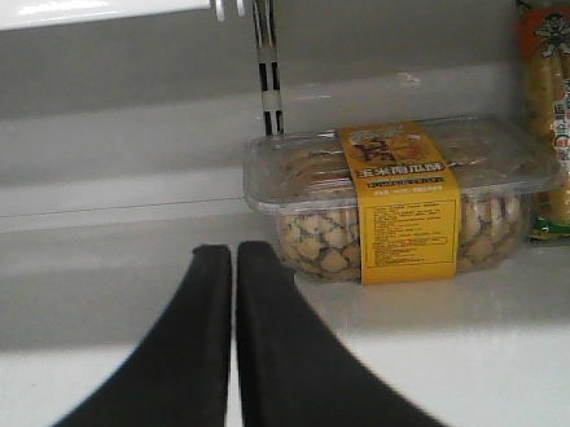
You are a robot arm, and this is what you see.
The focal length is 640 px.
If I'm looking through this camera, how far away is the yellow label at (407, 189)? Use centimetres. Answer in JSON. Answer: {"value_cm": 46.8}
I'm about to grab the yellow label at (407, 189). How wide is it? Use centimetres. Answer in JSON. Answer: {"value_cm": 7.2}
